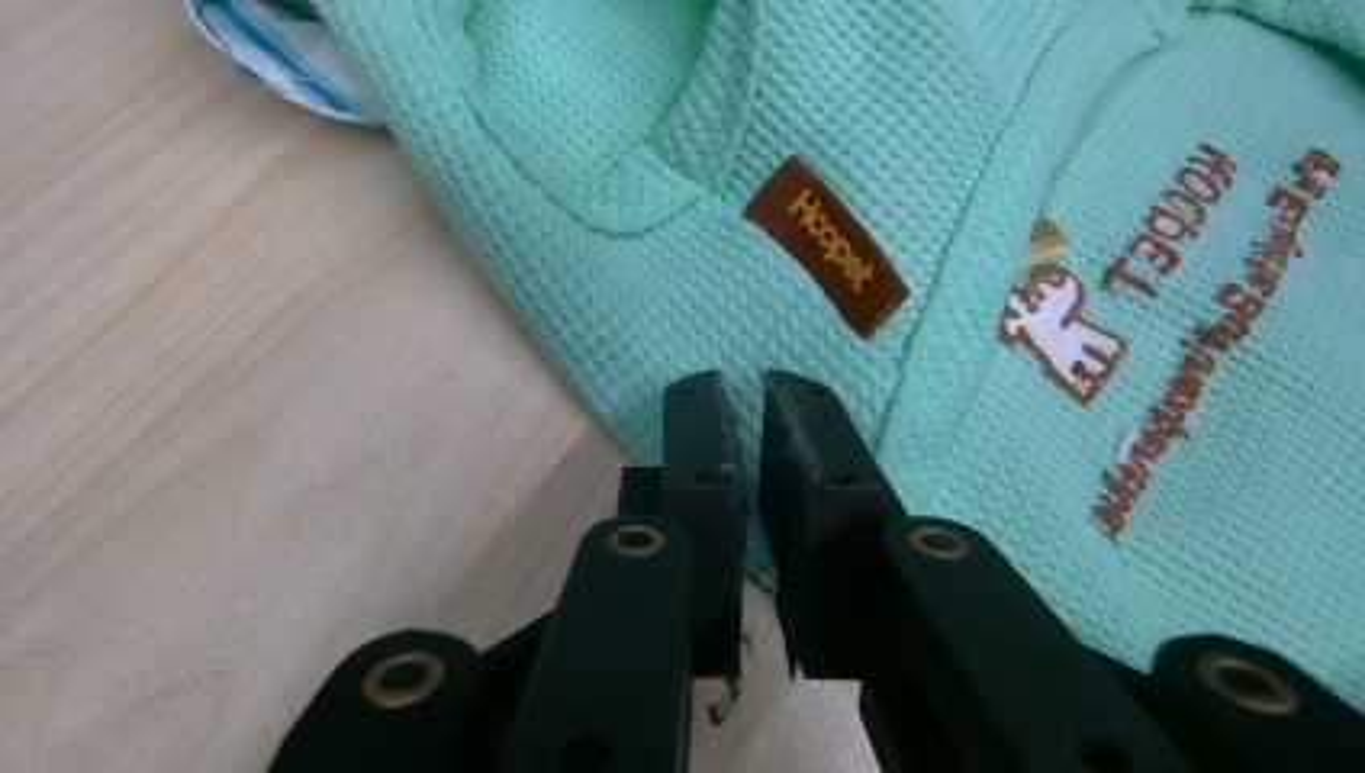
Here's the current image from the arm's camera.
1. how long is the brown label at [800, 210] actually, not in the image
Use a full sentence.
A ruler laid along the brown label at [800, 210] would read about 2.6 centimetres.
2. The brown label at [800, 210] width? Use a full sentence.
The brown label at [800, 210] is roughly 1.0 centimetres across.
